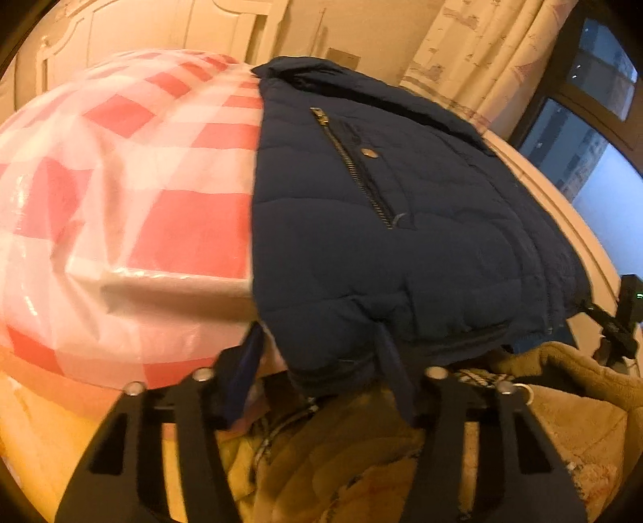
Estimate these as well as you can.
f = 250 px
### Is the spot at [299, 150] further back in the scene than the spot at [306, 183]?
yep

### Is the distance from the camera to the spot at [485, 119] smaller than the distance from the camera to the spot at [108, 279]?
nope

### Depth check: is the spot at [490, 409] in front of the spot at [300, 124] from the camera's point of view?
yep

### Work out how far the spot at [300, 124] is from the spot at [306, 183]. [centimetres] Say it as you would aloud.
nine centimetres

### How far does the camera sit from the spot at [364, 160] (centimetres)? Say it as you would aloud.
seventeen centimetres

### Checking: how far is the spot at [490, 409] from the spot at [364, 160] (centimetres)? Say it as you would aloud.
seventeen centimetres

